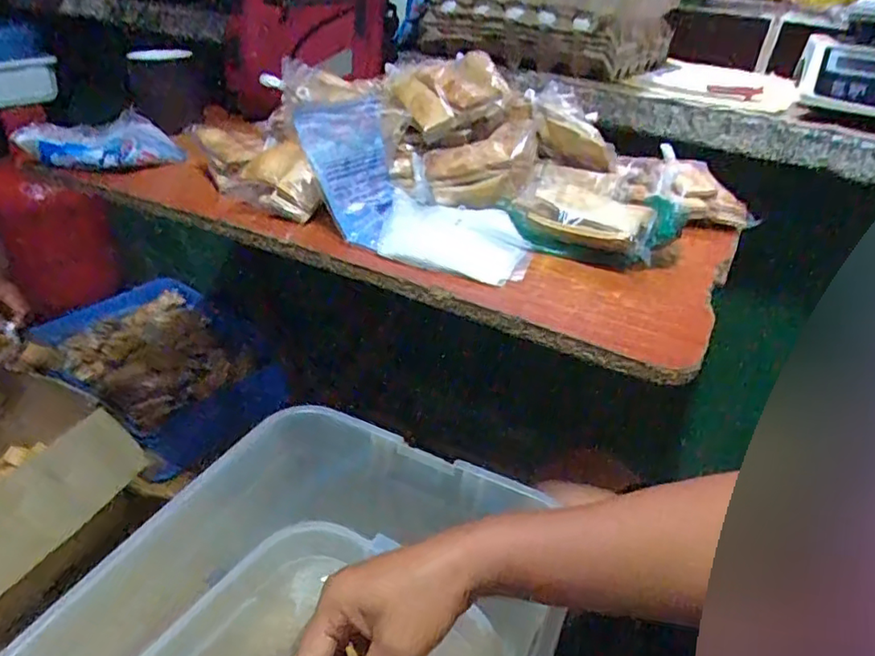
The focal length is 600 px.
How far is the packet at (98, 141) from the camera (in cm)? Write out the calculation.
Opposite edges: (9, 138), (185, 157)
Actual size ≈ 19.8 cm
Size in pixels = √((185 - 9)² + (157 - 138)²) = 177 px
Depth = focal length · actual size / size in pixels = 600 · 19.8 / 177 = 67.1 cm
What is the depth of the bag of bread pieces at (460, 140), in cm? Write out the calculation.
Opposite edges: (469, 51), (468, 208)
Actual size ≈ 16.2 cm
Size in pixels = √((469 - 468)² + (208 - 51)²) = 157 px
Depth = focal length · actual size / size in pixels = 600 · 16.2 / 157 = 61.9 cm
